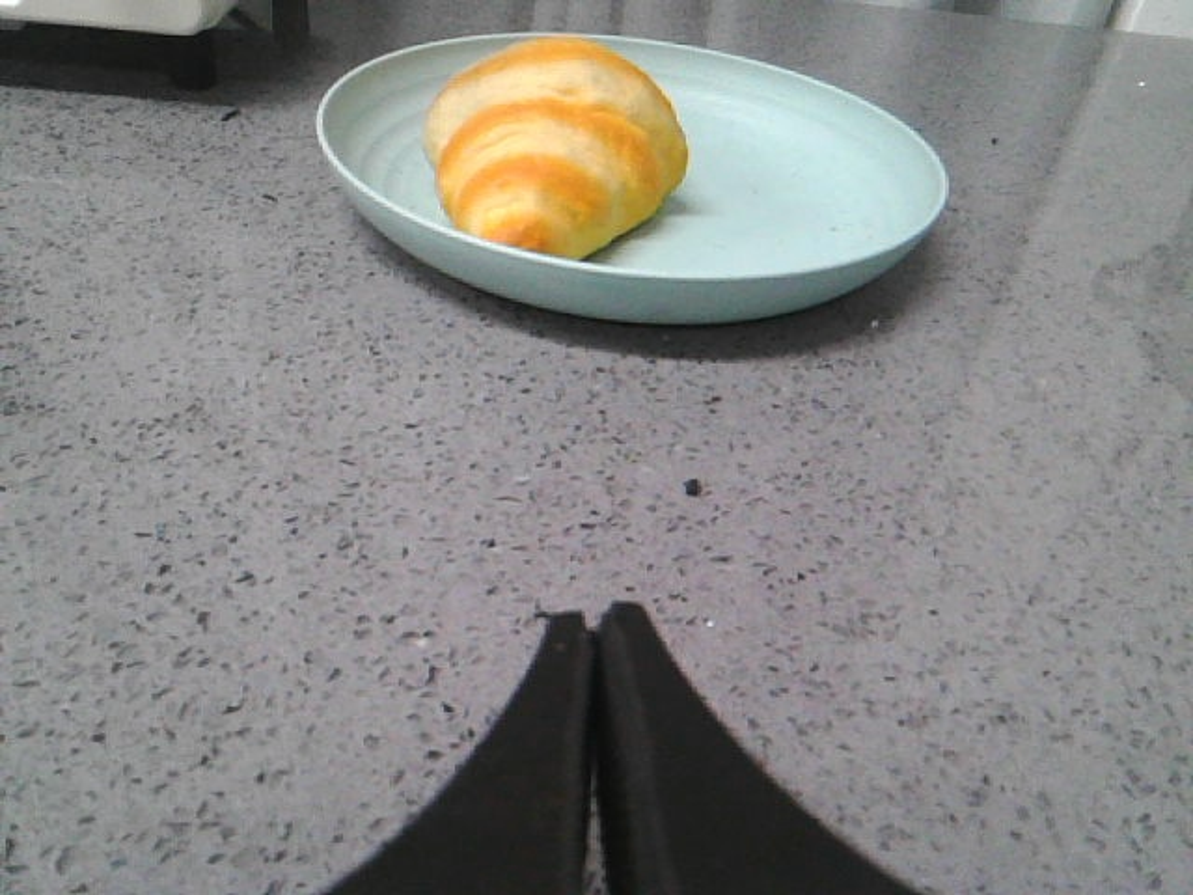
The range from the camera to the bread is 25.7 centimetres.
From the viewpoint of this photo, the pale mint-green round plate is 33.0 centimetres away.
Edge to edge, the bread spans 7.6 centimetres.
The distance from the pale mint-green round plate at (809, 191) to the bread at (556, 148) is 11.4 centimetres.
